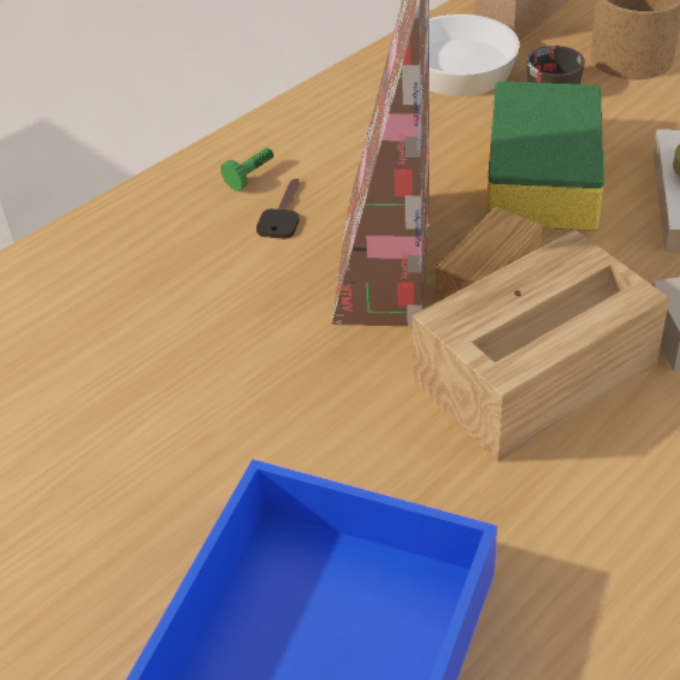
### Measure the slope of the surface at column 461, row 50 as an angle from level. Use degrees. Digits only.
0

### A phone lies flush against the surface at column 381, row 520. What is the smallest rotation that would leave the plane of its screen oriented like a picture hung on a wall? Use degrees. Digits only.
0

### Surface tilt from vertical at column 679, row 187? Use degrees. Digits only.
89

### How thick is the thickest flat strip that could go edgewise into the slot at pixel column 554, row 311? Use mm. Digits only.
18

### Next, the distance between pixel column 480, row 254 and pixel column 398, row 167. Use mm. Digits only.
102

